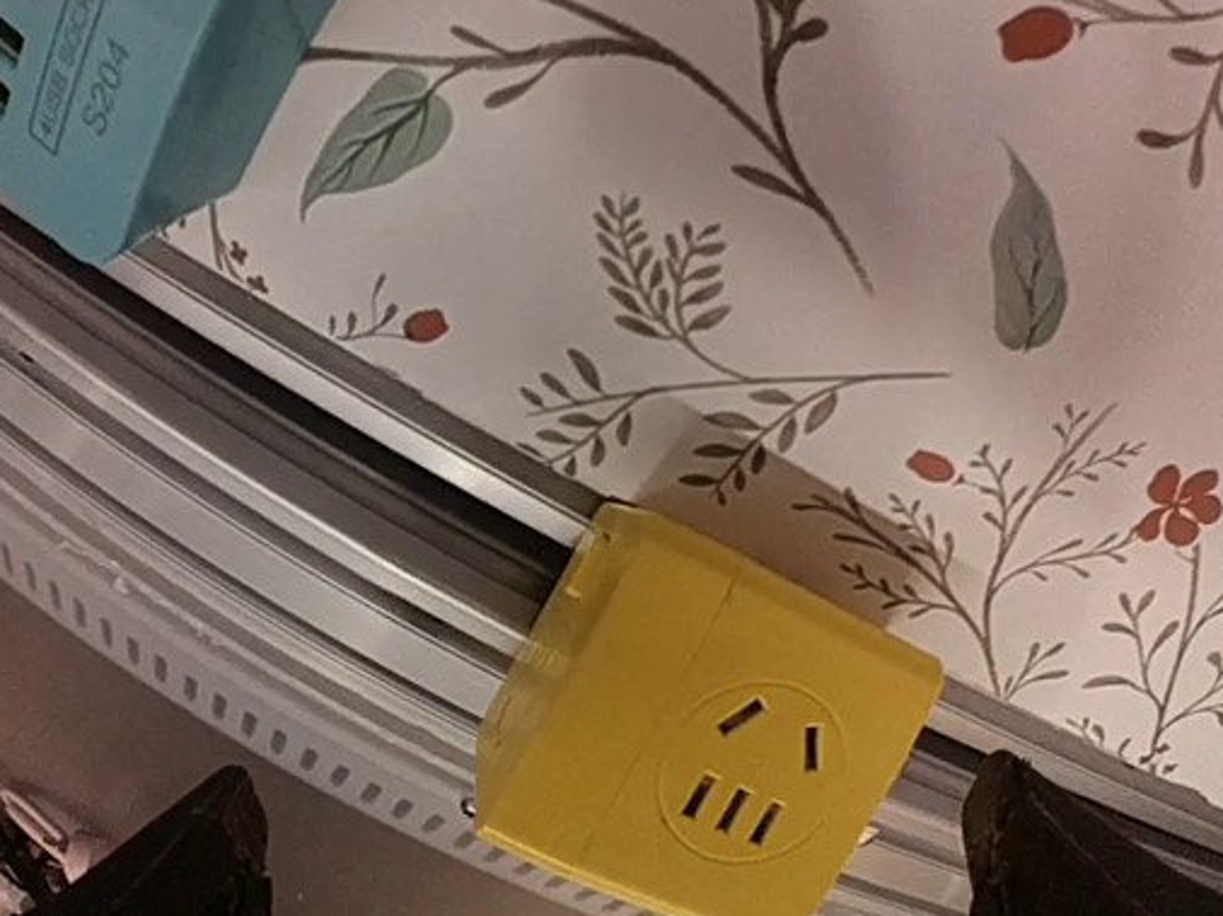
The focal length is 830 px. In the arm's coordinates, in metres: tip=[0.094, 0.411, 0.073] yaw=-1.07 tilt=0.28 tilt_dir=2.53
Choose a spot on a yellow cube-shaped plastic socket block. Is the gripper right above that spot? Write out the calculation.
Yellow cube-shaped plastic socket block: pixel (702, 731)
Where the gripper would land: (661, 650)
Error right in the picture ≈ 0.007 m
Error up in the picture ≈ -0.012 m
Picture right, in the arm's axes = (cos(yaw), sin(yaw)) = (cos(-1.07), sin(-1.07)) = (0.480, -0.877)
Picture up, in the arm's axes = (-sin(yaw), cos(yaw)) = (0.877, 0.480)
Move = error right × picture right + error up × picture up = 0.007 × (0.480, -0.877) + (-0.012) × (0.877, 0.480) = (-0.007, -0.012) m
Target = tip + move = (0.094, 0.411) + (-0.007, -0.012) = (0.087, 0.399) m
Distance to move = √((-0.007)² + (-0.012)²) = 0.014 m
Lined up (within 0.02 m)? 0.014 < 0.02, so yes
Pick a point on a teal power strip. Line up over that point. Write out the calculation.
Teal power strip: pixel (109, 95)
Where the gripper would land: (661, 650)
Error right in the picture ≈ -0.075 m
Error up in the picture ≈ 0.081 m
Picture right, in the arm's axes = (cos(yaw), sin(yaw)) = (cos(-1.07), sin(-1.07)) = (0.480, -0.877)
Picture up, in the arm's axes = (-sin(yaw), cos(yaw)) = (0.877, 0.480)
Move = error right × picture right + error up × picture up = -0.075 × (0.480, -0.877) + 0.081 × (0.877, 0.480) = (0.035, 0.105) m
Target = tip + move = (0.094, 0.411) + (0.035, 0.105) = (0.129, 0.516) m
Distance to move = √(0.035² + 0.105²) = 0.111 m
Lined up before moving (within 0.02 m)? 0.111 ≥ 0.02, so no
